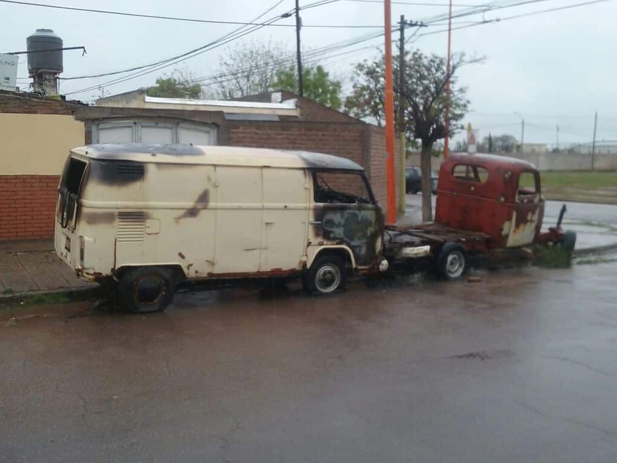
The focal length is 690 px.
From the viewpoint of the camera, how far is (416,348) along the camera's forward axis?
23.7ft

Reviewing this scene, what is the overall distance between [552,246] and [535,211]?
4.41 ft

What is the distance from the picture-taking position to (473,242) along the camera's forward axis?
1191 cm

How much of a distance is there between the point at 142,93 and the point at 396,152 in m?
8.16

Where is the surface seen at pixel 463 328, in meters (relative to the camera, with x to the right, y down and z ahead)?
(1.83, 1.14, 8.15)

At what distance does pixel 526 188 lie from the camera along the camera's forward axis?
13.2 metres

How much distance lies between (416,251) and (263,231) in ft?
9.66

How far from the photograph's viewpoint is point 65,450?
4.46m

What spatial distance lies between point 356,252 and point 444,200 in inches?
147

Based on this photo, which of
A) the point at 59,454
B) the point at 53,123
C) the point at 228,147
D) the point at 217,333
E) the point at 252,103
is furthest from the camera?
the point at 252,103

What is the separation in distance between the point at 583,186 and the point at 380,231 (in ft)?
123

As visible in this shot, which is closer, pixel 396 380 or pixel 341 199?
pixel 396 380

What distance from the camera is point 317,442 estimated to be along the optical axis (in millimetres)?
4712

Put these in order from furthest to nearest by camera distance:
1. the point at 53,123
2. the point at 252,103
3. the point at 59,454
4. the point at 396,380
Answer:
the point at 252,103 > the point at 53,123 > the point at 396,380 > the point at 59,454

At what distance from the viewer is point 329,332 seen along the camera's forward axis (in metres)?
7.84

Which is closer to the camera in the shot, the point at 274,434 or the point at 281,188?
the point at 274,434

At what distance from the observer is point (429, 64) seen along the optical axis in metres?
17.3

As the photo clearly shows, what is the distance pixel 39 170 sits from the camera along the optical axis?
42.6 ft

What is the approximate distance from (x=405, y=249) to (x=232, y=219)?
3248 mm

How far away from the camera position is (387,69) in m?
13.9

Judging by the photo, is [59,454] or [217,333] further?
[217,333]

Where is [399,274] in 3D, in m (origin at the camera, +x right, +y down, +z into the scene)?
(1.56, 0.73, 11.86)

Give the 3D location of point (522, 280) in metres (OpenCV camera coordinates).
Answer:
(3.62, 0.83, 11.72)
